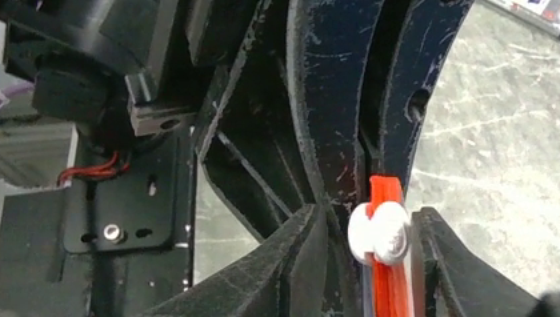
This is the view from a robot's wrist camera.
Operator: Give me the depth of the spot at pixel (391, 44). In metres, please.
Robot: Maybe 0.136 metres.
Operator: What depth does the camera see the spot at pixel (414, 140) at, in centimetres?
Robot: Roughly 15.7 centimetres from the viewpoint.
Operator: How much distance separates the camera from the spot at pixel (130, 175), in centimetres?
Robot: Maybe 42.8 centimetres.
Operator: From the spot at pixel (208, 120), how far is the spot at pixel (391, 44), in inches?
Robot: Around 2.5 inches.
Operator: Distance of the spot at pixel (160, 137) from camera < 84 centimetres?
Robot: yes
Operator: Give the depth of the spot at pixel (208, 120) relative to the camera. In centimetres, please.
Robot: The spot at pixel (208, 120) sits about 17.7 centimetres away.
